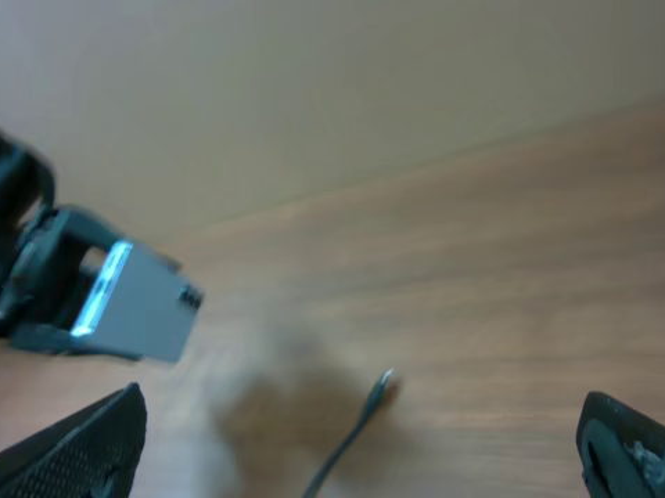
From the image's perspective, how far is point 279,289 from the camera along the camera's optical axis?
21.57 inches

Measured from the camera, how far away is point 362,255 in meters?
0.525

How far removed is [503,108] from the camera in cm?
53.4

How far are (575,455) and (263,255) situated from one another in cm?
45.9

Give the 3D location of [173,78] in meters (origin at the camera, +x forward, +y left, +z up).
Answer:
(0.627, 0.215, 0.234)

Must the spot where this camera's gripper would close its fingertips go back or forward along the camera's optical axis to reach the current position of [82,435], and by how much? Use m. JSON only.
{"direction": "back", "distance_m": 0.018}

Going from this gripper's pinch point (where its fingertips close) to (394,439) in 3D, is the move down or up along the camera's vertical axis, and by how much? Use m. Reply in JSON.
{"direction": "down", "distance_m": 0.105}

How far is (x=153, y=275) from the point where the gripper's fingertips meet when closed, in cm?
26.0

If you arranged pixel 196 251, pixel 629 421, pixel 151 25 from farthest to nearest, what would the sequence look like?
pixel 196 251 > pixel 151 25 > pixel 629 421

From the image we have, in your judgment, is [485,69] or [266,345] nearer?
[266,345]

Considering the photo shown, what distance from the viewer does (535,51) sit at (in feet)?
1.585

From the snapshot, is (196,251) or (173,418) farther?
(196,251)

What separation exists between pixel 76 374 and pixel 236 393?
0.302m

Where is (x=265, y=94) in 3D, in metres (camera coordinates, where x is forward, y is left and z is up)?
(0.607, 0.089, 0.207)

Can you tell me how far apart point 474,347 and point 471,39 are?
34.8 centimetres

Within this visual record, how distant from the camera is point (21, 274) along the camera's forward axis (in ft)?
1.046

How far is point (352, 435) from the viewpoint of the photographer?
0.343 metres

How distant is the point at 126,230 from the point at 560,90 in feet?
2.514

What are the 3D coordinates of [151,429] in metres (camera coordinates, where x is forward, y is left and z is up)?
(0.462, 0.180, -0.181)

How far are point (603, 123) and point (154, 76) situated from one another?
0.584 metres

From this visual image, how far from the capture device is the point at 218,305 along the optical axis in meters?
0.590

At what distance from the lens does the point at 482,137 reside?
566 mm

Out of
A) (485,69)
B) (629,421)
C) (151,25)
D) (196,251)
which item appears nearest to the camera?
(629,421)

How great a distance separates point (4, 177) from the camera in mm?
374

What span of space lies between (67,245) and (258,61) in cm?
35.0

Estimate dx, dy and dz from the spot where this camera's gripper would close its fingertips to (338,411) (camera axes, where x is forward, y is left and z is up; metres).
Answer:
(0.275, 0.001, -0.099)
